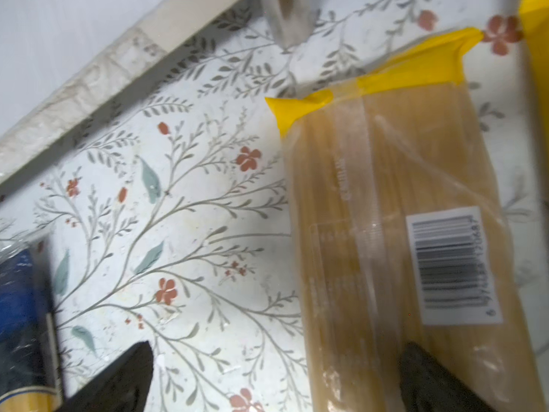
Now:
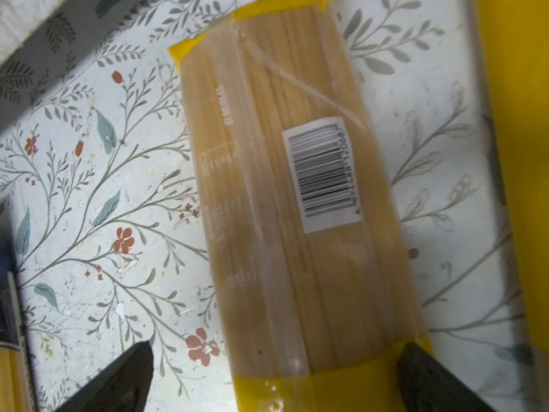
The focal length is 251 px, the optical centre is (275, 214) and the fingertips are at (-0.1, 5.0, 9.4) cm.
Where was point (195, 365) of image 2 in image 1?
out of view
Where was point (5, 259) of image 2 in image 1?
[44, 301]
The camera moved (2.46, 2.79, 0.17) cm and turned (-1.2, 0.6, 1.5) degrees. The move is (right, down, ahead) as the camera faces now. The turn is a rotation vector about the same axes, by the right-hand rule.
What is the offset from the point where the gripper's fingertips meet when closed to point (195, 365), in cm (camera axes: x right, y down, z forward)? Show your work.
In image 1: out of view, so can't triangulate
Depth by eye ~ 13.4 cm
Right of the camera ~ -4.3 cm
Down from the camera ~ 7.6 cm
From the fingertips = (right, down, depth) - fingertips = (-4.3, 7.6, 13.4) - (-0.1, 5.0, 9.4) = (-4.2, 2.6, 4.0) cm
Between the fingers? no
